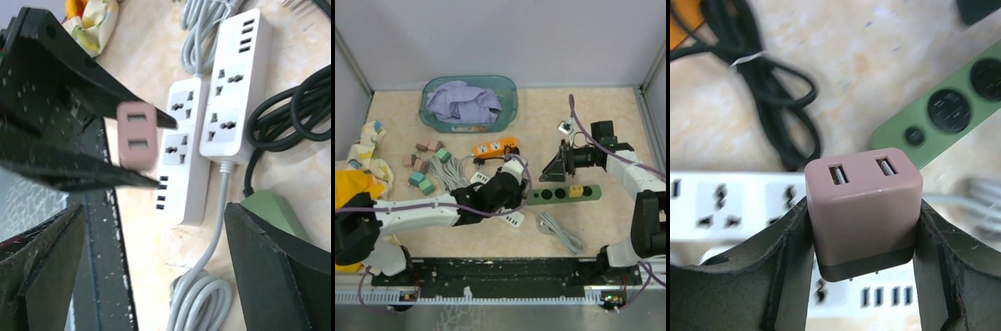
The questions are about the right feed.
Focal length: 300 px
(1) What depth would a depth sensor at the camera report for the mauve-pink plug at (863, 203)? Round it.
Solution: ~10 centimeters
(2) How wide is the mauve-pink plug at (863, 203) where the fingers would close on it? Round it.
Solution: ~4 centimeters
